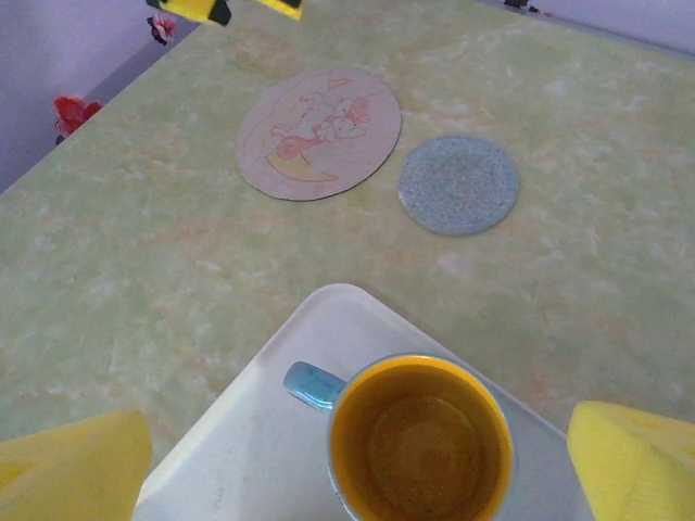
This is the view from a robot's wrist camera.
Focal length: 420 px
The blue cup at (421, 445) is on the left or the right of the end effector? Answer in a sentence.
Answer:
In this image, the blue cup at (421, 445) sits on the gripper's right.
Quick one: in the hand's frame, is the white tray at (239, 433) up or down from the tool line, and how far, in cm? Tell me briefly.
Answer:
It's 17.9 centimetres down.
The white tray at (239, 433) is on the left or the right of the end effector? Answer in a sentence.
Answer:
In this image, the white tray at (239, 433) sits on the gripper's left.
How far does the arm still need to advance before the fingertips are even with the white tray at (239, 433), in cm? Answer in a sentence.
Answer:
Moving straight along its axis, the tool tip reaches the level of the white tray at (239, 433) after 16.5 centimetres.
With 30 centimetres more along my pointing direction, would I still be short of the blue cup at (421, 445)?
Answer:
no
